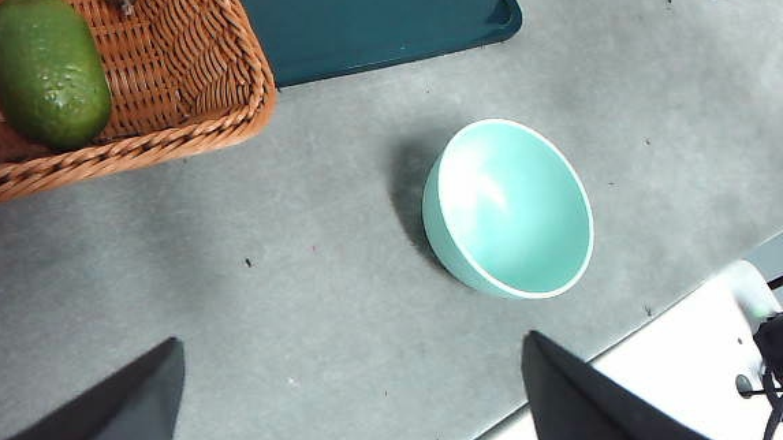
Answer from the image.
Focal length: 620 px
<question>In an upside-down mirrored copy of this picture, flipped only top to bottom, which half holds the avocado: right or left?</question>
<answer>left</answer>
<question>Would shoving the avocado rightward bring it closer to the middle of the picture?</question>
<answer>yes</answer>
